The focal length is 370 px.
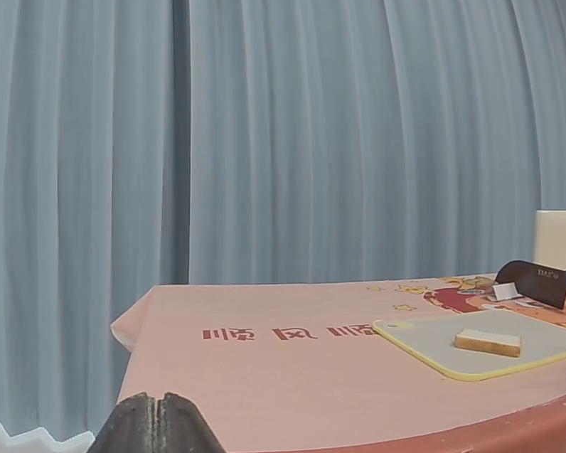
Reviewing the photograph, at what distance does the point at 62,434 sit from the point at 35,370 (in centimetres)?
26.0

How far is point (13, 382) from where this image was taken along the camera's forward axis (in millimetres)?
1025

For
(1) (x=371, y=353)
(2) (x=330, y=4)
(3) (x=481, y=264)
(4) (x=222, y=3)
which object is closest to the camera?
(1) (x=371, y=353)

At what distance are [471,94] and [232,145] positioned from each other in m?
1.057

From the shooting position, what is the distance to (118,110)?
1.143 metres

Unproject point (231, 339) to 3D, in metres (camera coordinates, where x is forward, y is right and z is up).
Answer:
(0.458, -0.059, -0.141)

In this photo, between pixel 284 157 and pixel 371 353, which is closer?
pixel 371 353

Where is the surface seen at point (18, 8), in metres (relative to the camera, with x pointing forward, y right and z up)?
(1.000, -0.915, 0.834)

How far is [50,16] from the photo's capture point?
1061 millimetres

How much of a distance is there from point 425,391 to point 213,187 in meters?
1.014

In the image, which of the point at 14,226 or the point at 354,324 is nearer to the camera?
the point at 354,324

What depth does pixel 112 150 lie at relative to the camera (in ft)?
3.682

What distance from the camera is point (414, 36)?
4.841 ft

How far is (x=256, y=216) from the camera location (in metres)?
1.271

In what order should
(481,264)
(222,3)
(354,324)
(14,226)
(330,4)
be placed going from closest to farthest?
(354,324) < (14,226) < (222,3) < (330,4) < (481,264)

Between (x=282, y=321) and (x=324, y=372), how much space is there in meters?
0.173

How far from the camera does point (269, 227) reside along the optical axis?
1.314 meters

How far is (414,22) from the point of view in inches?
58.21

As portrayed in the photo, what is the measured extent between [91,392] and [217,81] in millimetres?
1208

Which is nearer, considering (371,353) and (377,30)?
(371,353)

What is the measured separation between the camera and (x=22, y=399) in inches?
41.23

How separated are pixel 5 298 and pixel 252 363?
1.107m

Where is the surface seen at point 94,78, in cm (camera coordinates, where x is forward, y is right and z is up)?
(112.7, -63.2, 53.1)
